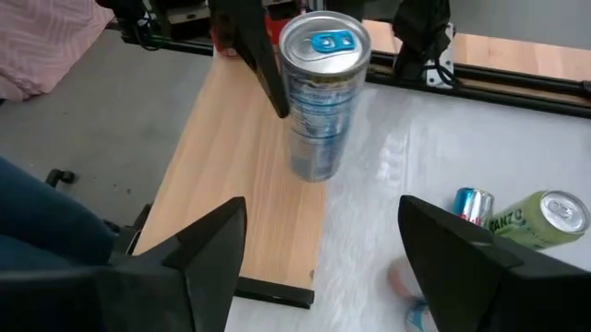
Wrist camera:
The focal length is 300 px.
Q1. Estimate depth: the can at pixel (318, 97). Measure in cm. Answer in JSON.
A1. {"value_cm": 17.6}

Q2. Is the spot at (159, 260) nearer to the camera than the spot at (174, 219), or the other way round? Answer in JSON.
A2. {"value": "spot at (159, 260)"}

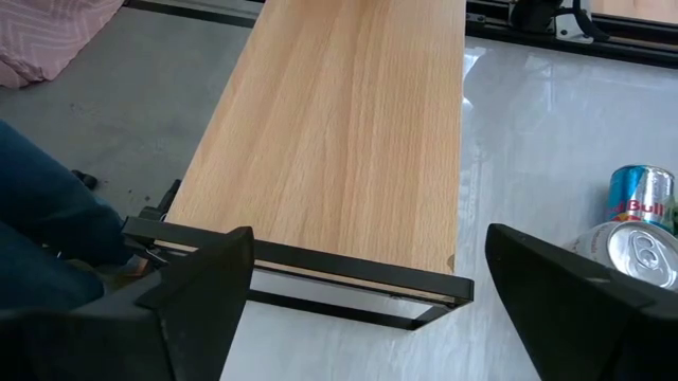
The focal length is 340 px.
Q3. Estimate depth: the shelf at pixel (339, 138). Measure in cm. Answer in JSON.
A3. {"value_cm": 26.7}

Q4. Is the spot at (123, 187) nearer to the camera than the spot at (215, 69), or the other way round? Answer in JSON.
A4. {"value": "spot at (123, 187)"}

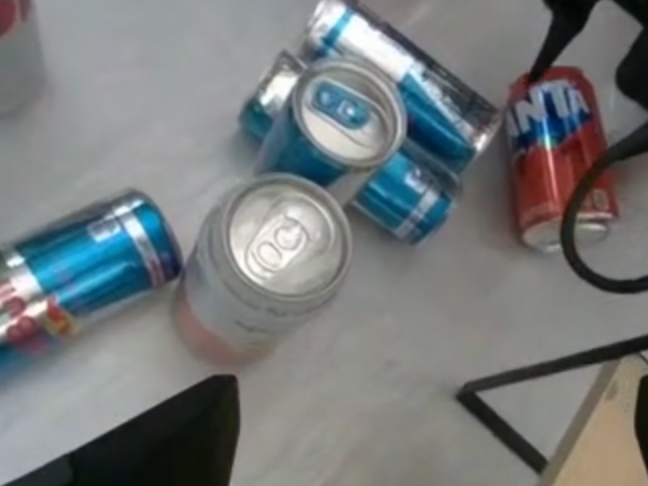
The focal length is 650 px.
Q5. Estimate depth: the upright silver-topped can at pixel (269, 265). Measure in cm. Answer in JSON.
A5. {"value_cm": 26.0}

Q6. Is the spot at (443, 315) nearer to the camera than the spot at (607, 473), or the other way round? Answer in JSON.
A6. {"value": "spot at (607, 473)"}

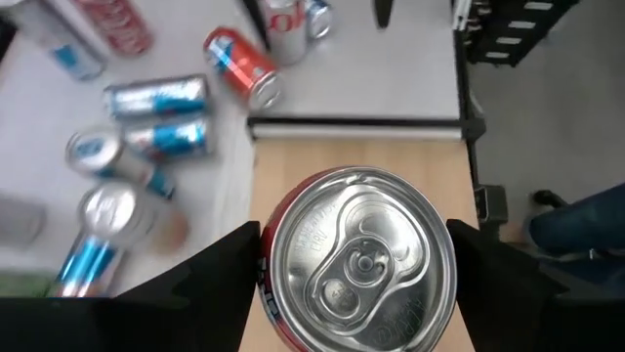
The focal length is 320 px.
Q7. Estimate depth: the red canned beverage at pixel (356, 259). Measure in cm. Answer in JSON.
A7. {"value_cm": 8.5}

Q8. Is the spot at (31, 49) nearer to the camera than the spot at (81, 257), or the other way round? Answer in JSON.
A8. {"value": "spot at (81, 257)"}

